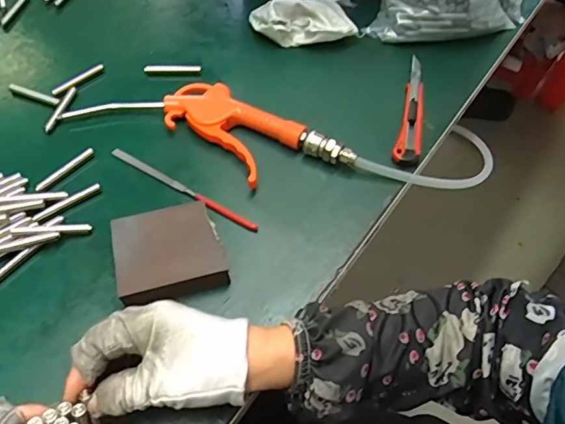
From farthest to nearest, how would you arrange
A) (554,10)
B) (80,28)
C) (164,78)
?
(554,10), (80,28), (164,78)

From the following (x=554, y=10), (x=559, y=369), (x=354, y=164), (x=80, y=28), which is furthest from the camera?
(x=554, y=10)

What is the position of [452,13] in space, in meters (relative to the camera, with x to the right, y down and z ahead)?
(0.188, -0.218, 0.520)

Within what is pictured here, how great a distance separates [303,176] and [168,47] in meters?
0.233

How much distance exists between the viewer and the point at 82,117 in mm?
486

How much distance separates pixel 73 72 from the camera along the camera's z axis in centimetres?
52.8

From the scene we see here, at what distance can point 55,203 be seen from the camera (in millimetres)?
422

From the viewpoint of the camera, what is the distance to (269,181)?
442 millimetres

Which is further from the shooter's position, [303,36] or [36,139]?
[303,36]

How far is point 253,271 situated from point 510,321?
196mm

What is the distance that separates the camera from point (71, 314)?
37.5 cm

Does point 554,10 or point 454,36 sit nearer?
point 454,36

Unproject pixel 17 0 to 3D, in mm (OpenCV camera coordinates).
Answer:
(-313, -250, 589)

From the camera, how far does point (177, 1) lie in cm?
60.7

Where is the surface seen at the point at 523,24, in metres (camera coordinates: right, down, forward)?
(0.316, -0.245, 0.613)

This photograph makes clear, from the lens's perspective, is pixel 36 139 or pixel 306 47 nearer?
pixel 36 139

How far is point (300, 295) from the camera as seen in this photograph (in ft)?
1.243

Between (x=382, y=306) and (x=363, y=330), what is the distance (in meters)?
0.030

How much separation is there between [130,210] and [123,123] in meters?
0.104

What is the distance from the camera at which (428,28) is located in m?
0.537

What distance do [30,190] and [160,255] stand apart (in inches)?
5.87

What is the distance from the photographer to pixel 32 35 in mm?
561

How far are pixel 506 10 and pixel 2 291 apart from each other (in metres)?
0.613
